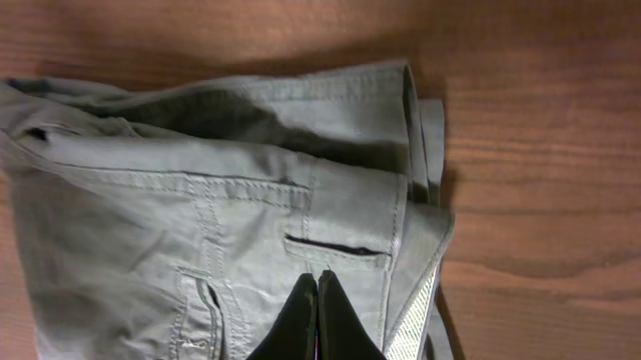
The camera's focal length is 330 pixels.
Prompt: Measured from the camera, is point (x=610, y=69) farther than point (x=563, y=309)? Reply YES or NO.
Response: NO

Prompt: Camera distance of point (x=99, y=254)?
Response: around 20.8 cm

Prompt: which is deeper point (x=233, y=179) or point (x=455, y=337)
Response: point (x=455, y=337)

Prompt: Could you estimate how far point (x=556, y=173) is from the camera?
Response: around 17.0 cm

Prompt: Camera-to-point (x=546, y=170) range?
Response: around 17.0 cm

